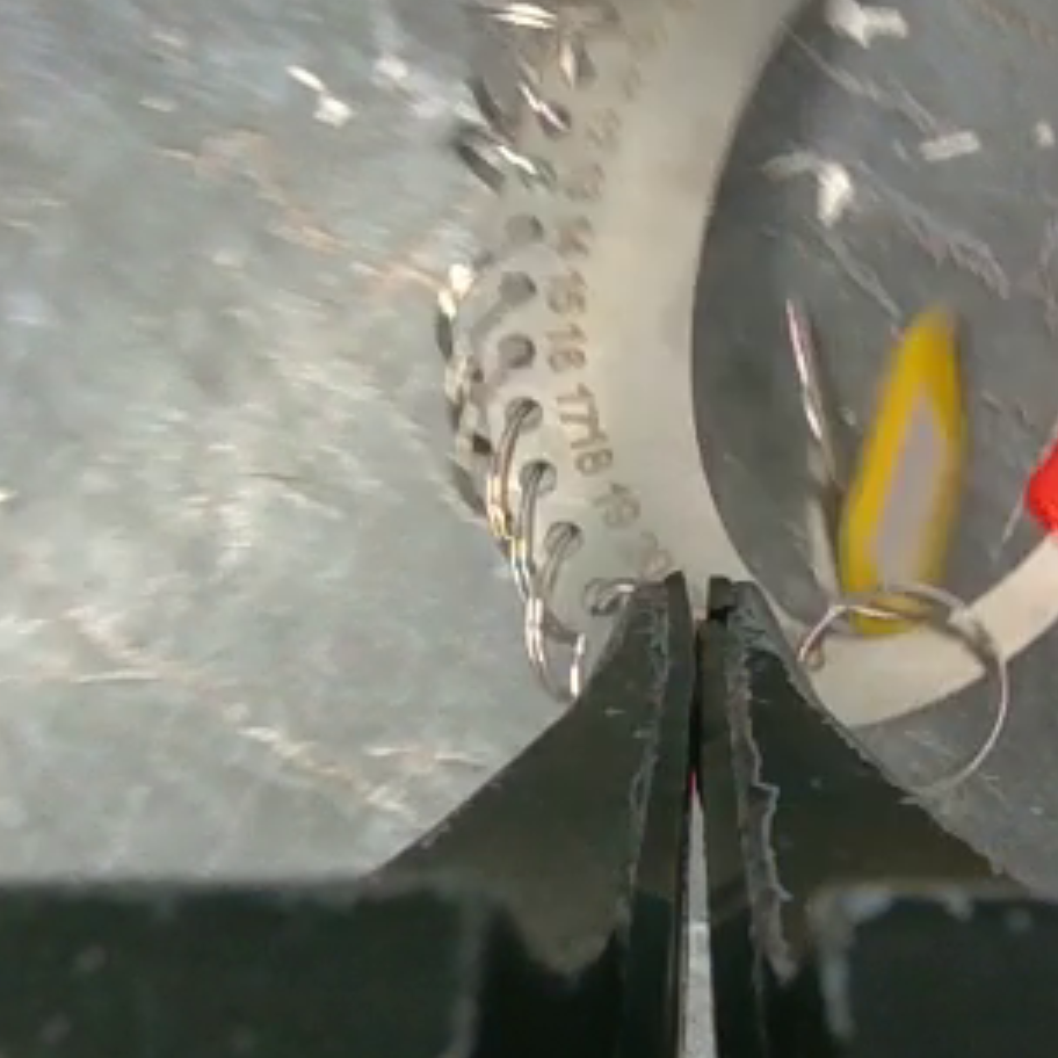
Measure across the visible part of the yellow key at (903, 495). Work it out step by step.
Physical size ~ 4.1 cm
Edge pixels: (877, 601), (949, 314)
Apparent size = sqrt((949 - 877)**2 + (601 - 314)**2) = 296 px
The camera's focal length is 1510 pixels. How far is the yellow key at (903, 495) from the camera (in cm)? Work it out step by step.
Depth = focal length * physical size / apparent size = 1510 * 4.1 / 296 = 20.9 cm
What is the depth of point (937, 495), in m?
0.206
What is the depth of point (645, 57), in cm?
20.4
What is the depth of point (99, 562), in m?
0.214
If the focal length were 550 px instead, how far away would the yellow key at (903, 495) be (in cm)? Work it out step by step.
Depth = focal length * physical size / apparent size = 550 * 4.1 / 296 = 7.6 cm
